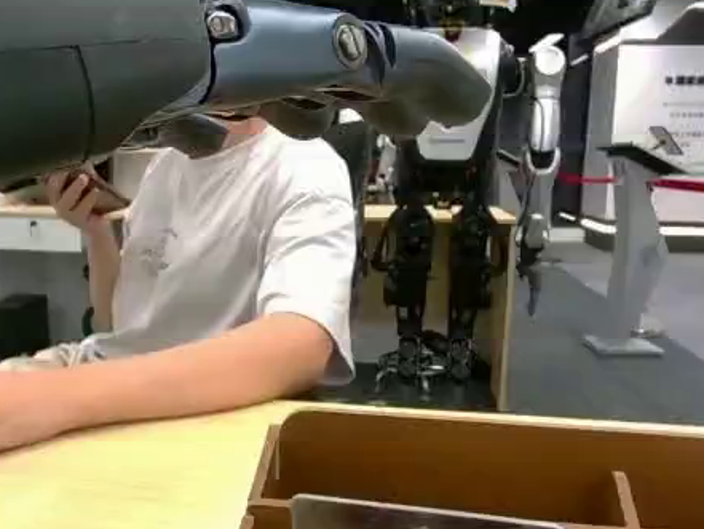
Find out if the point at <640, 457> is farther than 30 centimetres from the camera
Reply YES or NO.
NO
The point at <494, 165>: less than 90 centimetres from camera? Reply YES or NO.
NO
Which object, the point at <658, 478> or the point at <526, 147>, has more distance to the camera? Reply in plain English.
the point at <526, 147>
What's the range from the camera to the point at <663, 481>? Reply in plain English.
Looks like 17.7 centimetres.
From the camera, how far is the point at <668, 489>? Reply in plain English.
About 17.7 centimetres from the camera.
